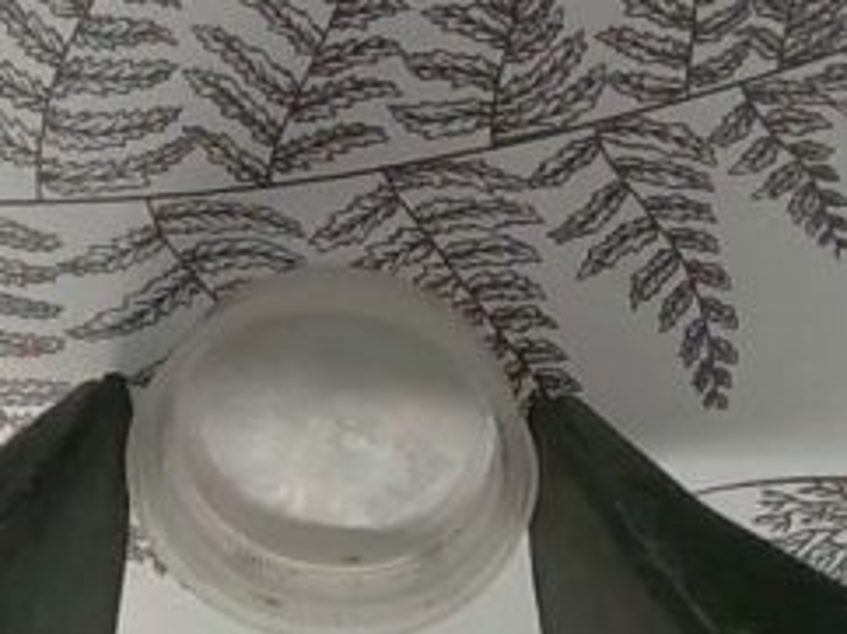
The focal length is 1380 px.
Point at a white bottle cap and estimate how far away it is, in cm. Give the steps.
Position in the image: (330, 460)
Opposite edges: (199, 325), (471, 598)
Size in pixels = √((471 - 199)² + (598 - 325)²) = 385 px
Real size ≈ 4.2 cm
Distance = focal length × real size / size in pixels = 1380 × 4.2 / 385 = 15.1 cm
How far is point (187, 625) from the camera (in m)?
0.164
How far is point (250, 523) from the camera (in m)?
0.145
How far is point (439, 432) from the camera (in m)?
0.143
